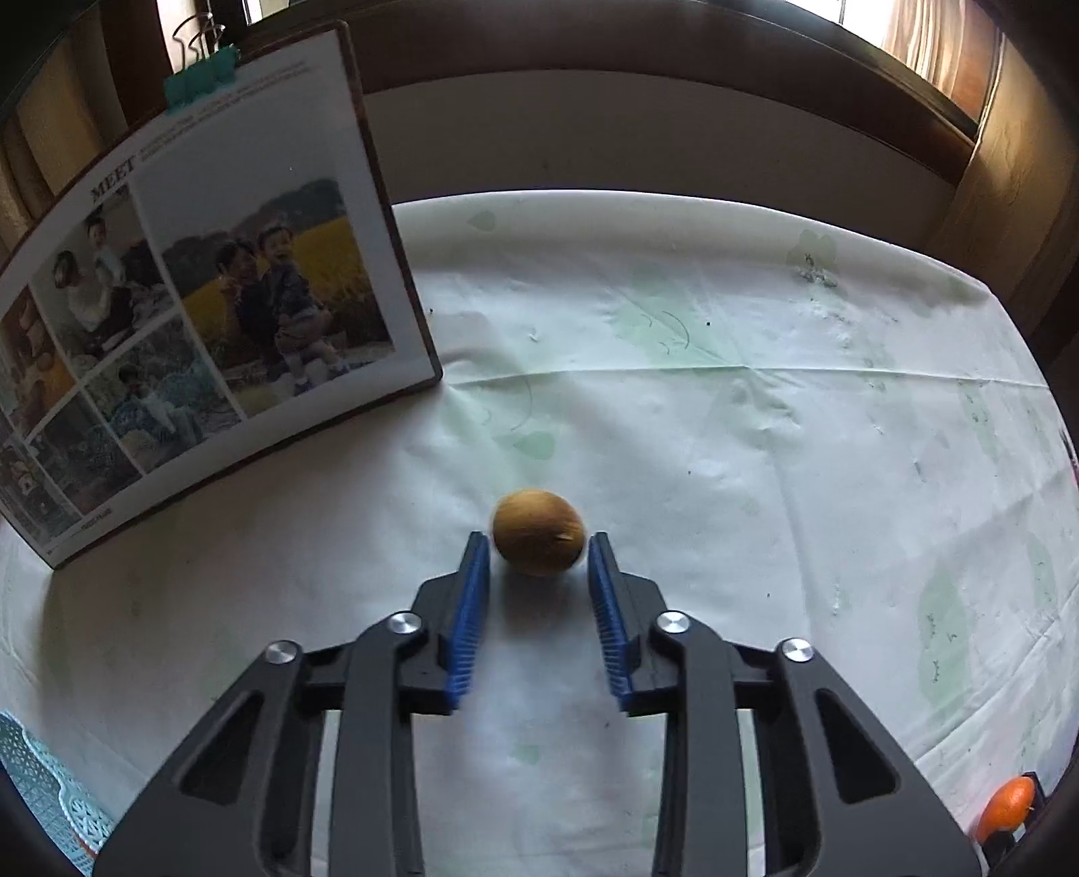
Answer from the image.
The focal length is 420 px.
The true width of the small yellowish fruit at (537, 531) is 25 millimetres.
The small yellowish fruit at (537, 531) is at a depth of 109 millimetres.
